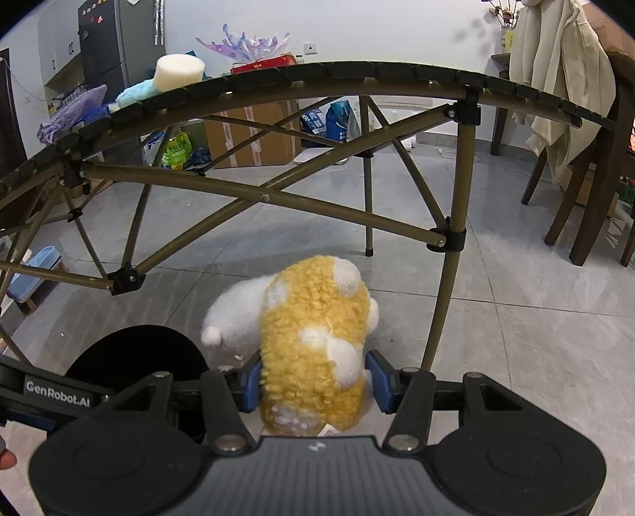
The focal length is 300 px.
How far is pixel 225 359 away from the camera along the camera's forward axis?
0.593 m

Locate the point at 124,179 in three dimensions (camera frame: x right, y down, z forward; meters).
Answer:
(-0.185, -0.102, 0.224)

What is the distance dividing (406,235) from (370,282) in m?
0.451

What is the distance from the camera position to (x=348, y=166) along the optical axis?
58.31 inches

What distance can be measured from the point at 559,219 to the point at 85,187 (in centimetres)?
327.7

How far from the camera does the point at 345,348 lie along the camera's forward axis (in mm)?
120

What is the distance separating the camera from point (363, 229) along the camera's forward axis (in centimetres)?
95.5

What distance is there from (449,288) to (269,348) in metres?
0.307

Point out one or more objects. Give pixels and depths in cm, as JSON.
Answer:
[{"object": "white foam cylinder", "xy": [179, 72], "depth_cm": 23.7}, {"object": "bin", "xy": [135, 357], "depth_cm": 31.5}]

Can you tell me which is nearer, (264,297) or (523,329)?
(264,297)

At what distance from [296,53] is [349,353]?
2.249m

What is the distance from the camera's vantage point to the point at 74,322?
715mm

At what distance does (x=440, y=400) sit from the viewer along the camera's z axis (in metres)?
0.088

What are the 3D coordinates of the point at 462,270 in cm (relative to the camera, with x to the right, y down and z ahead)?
(40.1, -4.5, 75.5)

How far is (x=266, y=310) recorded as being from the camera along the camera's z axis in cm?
14.0

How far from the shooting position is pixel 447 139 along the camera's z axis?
5.706 ft

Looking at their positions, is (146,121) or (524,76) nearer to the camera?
(146,121)

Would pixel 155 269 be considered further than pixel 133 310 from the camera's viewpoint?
Yes
